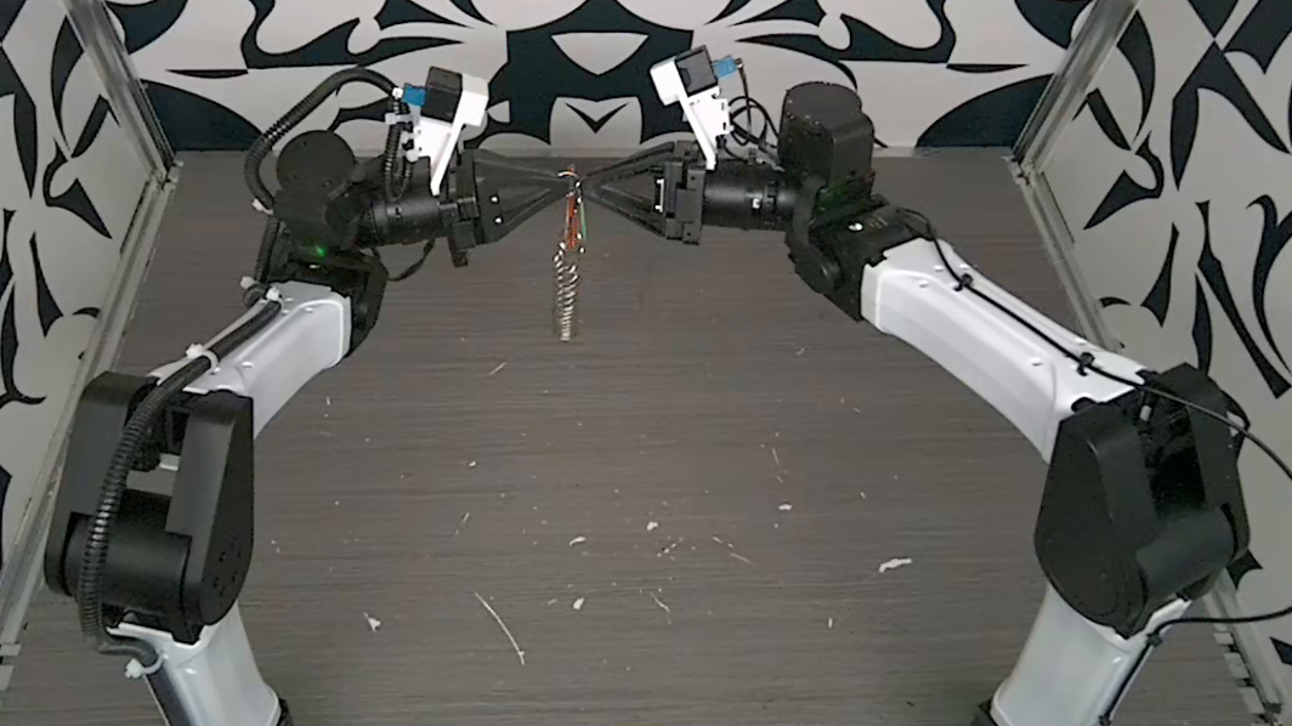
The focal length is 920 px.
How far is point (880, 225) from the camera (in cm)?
67.1
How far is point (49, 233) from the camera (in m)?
1.009
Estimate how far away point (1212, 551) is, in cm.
50.4
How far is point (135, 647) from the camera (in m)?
0.519
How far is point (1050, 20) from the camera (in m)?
1.127
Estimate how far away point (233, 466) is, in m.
0.509
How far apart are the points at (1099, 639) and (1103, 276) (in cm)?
75.9
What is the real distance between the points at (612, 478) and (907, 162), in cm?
63.9
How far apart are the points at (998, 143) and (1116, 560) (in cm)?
91.8
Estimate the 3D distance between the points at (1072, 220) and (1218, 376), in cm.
31.5
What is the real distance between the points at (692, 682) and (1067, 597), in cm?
39.2
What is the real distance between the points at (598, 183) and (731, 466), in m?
0.377
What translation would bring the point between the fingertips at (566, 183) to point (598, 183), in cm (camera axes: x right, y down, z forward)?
2.6, 0.0, -0.5
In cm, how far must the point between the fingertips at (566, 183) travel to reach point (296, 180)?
21.7
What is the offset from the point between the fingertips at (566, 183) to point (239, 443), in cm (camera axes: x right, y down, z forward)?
-18.3, 16.1, -24.9
